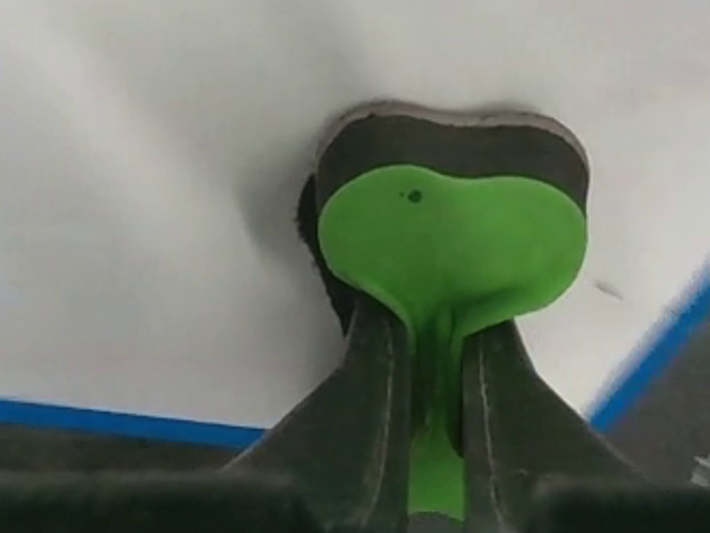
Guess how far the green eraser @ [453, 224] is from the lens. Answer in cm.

~11.4 centimetres.

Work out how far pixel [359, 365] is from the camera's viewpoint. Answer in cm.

~11.1 centimetres.

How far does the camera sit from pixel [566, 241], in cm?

~11.4 centimetres.

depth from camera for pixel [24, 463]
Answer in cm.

~19.8 centimetres.

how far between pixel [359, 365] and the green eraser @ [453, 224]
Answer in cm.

~2.0 centimetres.

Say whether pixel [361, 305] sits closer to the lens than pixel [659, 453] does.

Yes.

